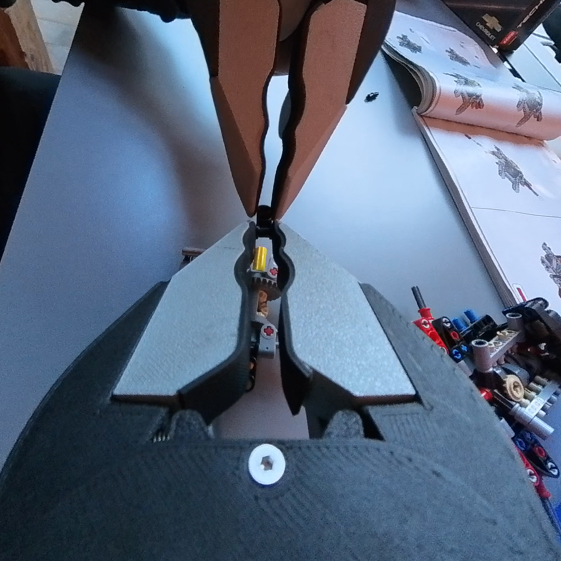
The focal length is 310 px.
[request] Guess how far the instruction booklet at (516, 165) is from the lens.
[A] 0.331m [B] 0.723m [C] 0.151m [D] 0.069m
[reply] [A]
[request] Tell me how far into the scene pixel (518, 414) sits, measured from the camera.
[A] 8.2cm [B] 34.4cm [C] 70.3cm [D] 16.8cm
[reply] [D]
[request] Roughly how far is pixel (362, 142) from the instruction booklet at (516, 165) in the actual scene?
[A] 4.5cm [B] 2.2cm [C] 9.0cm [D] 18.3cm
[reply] [D]
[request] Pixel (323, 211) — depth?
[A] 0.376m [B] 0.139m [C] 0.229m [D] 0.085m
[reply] [C]
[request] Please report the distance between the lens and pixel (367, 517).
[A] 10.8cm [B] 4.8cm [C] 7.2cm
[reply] [B]
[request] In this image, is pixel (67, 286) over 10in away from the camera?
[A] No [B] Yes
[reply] [A]
